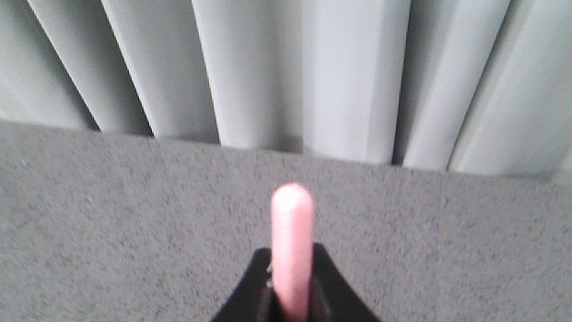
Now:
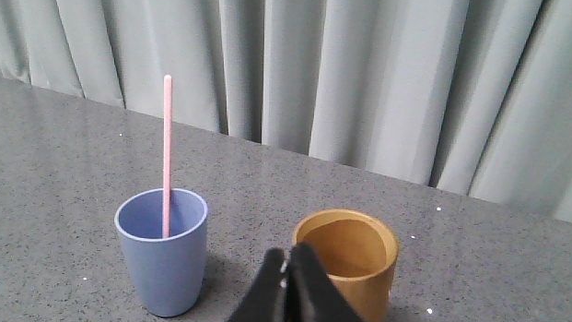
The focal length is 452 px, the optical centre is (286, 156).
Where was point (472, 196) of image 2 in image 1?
[453, 169]
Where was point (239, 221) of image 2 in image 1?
[122, 317]
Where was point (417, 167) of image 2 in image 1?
[374, 145]
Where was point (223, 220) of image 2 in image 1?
[98, 319]
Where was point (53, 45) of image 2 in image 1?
out of view
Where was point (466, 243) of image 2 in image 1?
[459, 271]
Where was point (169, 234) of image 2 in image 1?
out of view
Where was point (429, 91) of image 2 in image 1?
[377, 47]
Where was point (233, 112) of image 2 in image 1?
[92, 101]
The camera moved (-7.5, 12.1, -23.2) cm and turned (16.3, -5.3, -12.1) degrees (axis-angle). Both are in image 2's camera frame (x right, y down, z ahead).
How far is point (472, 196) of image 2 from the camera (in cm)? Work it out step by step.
Match in image 1: (453, 169)
Lens distortion: small
Corrected for the turn = (453, 169) rotated by (-16.3, 5.3, 12.1) degrees = (493, 349)
Shift in y = 349 - 196 = 153 px
Pixels from centre = 349 - 156 = 193 px
Depth = (focal length · move down - pixels from centre · move ahead) / shift = (452 · 12.1 - 193 · (-23.2)) / 153 = (5469.2 - (-4477.6)) / 153 = 9946.8 / 153 = 65.0 cm
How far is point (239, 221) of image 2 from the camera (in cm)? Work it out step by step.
Match in image 1: (122, 317)
Lens distortion: small
Corrected for the turn = (122, 317) rotated by (-16.3, 5.3, 12.1) degrees = (101, 432)
Shift in y = 432 - 221 = 211 px
Pixels from centre = 432 - 156 = 276 px
Depth = (focal length · move down - pixels from centre · move ahead) / shift = (452 · 12.1 - 276 · (-23.2)) / 211 = (5469.2 - (-6403.2)) / 211 = 11872.4 / 211 = 56.3 cm
